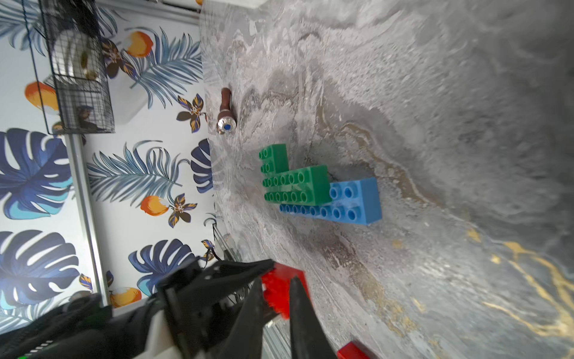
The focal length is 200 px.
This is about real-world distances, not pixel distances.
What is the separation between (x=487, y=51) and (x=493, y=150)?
4.6cm

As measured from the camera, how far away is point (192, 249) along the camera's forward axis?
82.6 cm

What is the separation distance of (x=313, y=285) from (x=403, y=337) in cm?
10.7

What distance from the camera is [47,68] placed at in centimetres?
58.3

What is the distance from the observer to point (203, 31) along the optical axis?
0.675 m

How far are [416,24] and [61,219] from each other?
36.97 inches

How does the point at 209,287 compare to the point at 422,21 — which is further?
the point at 209,287

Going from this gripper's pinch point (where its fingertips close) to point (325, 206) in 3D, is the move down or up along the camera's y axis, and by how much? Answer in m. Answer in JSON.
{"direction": "up", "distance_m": 0.025}

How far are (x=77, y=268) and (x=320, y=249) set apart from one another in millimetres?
848

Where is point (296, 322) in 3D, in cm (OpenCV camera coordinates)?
(0.6, 4.7, 6.9)

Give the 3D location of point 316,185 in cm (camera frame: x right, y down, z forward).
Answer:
(3.2, 0.7, 17.1)

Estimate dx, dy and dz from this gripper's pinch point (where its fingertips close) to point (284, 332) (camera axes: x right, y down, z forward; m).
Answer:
(0.010, 0.197, 0.245)

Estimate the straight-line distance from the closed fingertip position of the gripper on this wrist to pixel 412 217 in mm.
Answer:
104

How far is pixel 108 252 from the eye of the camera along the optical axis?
69.6 cm

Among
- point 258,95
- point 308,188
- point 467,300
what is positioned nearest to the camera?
point 467,300

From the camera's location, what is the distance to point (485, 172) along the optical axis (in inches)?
4.09

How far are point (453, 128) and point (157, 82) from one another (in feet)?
2.794

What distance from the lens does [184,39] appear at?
738mm

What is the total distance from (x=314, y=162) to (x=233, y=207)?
349mm

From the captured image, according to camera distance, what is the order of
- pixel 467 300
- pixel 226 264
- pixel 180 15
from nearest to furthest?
pixel 467 300 → pixel 226 264 → pixel 180 15

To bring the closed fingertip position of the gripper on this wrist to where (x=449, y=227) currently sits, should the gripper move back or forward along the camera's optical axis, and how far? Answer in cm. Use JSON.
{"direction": "forward", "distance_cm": 2.5}

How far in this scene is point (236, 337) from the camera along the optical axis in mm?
63

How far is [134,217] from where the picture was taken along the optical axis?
0.721m

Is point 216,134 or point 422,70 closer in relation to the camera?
point 422,70

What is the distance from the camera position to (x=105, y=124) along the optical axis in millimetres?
631

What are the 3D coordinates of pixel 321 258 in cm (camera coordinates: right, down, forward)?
(4.9, 8.7, 22.7)

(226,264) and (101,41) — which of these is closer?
(226,264)
